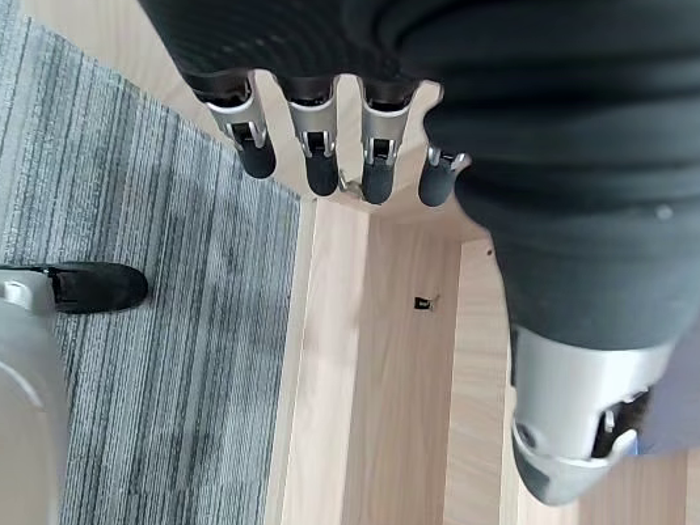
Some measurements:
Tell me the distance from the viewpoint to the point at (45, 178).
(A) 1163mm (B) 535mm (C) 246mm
B
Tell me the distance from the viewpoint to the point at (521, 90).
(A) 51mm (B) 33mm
A
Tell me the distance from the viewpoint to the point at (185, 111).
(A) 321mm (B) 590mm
B
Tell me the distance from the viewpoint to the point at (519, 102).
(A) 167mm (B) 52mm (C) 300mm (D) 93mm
B
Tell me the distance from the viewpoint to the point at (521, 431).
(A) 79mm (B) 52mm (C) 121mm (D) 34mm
A
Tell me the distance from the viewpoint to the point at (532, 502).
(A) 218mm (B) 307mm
B
